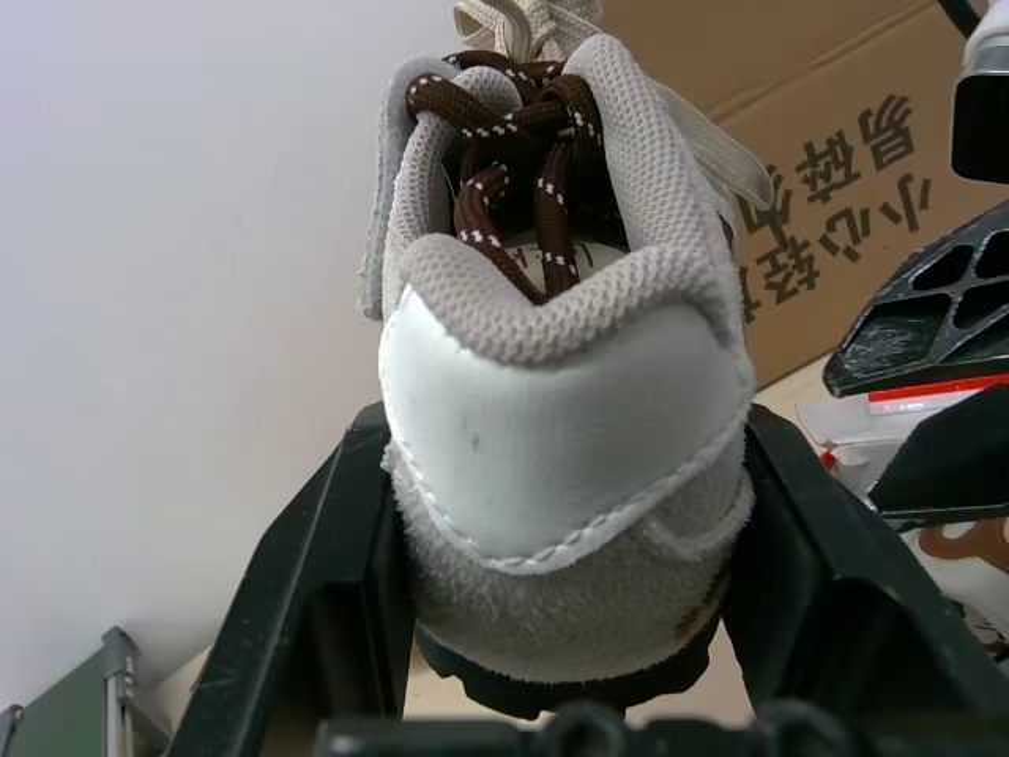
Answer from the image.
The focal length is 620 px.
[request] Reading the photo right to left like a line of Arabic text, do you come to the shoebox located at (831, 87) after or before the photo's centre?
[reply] Before.
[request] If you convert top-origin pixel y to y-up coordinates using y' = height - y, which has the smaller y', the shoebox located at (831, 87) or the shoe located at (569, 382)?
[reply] The shoe.
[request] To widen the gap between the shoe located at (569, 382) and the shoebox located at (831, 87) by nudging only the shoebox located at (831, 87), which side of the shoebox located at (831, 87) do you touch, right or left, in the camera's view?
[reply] Left.
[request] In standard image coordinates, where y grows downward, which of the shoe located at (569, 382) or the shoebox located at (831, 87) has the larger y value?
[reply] The shoe.
